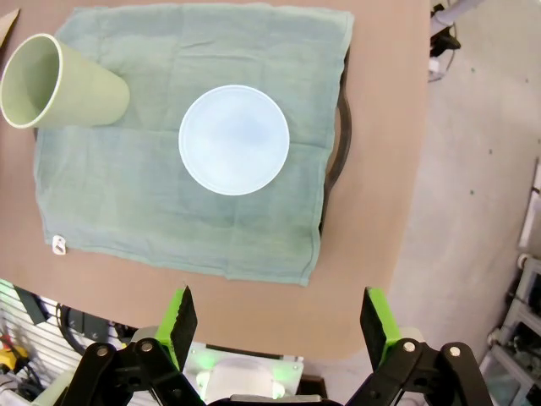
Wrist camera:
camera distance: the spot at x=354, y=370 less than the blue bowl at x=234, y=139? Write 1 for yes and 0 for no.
0

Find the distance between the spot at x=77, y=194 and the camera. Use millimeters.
approximately 364 mm

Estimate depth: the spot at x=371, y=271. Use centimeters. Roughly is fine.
approximately 39 cm

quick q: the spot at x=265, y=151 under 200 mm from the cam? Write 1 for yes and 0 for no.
0

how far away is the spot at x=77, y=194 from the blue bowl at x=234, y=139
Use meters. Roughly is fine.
approximately 0.24 m

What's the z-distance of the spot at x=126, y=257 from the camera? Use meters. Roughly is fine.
approximately 0.39 m

